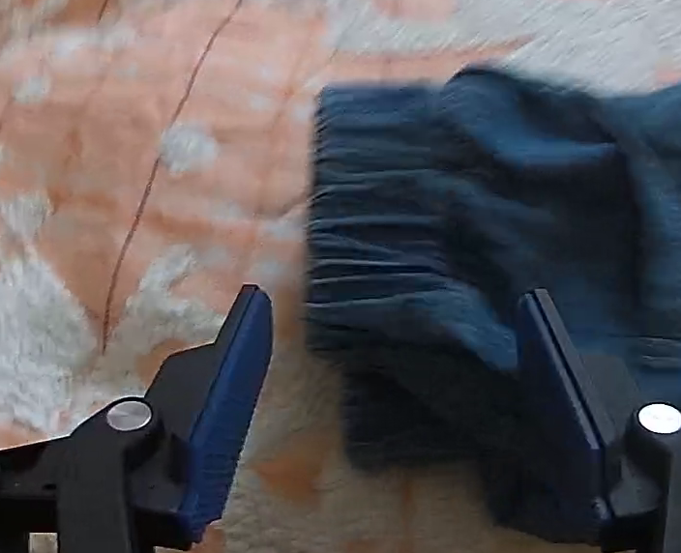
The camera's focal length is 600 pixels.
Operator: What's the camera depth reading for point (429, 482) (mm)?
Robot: Approx. 164 mm.
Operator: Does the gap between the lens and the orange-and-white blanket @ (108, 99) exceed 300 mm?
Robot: No.
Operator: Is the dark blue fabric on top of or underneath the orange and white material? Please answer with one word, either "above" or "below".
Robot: Above
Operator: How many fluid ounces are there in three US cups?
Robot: There are 24 US fluid ounces in three US cups.
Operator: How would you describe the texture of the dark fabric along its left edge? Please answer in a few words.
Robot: Gathered, with wrinkled folds
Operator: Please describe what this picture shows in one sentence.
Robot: The picture shows the two jaws of a gripper positioned over a dark blue, crumpled garment that lies on a soft orange and white surface.
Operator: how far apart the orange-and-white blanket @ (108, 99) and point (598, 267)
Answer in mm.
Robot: Approx. 193 mm.
